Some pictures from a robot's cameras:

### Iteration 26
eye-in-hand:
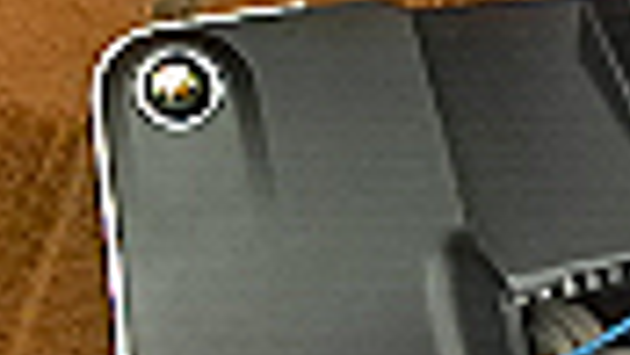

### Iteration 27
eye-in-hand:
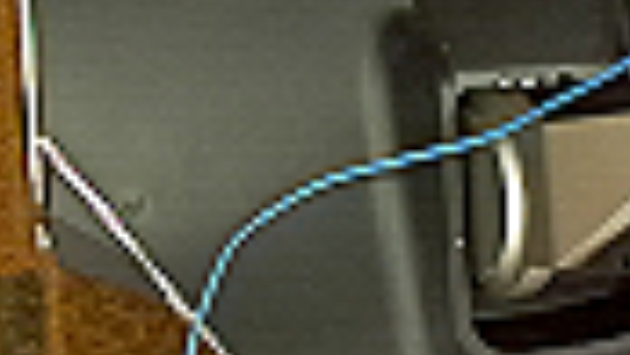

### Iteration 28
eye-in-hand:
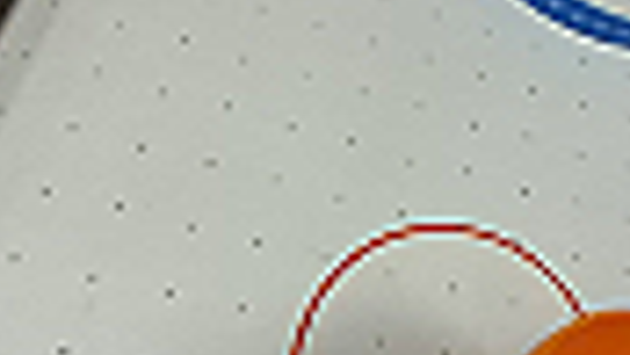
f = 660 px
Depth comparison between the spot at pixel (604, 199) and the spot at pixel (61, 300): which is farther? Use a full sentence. Checking the spot at pixel (604, 199) against the spot at pixel (61, 300), the farther from the camera turns out to be the spot at pixel (604, 199).
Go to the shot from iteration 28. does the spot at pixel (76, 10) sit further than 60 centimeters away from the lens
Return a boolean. False
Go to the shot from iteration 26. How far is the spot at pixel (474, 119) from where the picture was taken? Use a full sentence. Measured from the camera, the spot at pixel (474, 119) is 47.7 centimeters away.
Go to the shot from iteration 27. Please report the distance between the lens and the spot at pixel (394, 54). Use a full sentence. The distance between the lens and the spot at pixel (394, 54) is 40.8 centimeters.
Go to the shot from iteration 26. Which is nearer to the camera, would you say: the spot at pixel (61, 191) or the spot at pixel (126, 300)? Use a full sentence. Of the spot at pixel (61, 191) and the spot at pixel (126, 300), the camera is closer to the spot at pixel (126, 300).
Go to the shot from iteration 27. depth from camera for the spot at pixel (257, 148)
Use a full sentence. The distance between the lens and the spot at pixel (257, 148) is 39.9 centimeters.
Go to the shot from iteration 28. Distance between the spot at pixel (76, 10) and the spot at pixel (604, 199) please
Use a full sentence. The 3D distance between the spot at pixel (76, 10) and the spot at pixel (604, 199) comes to 23.9 centimeters.
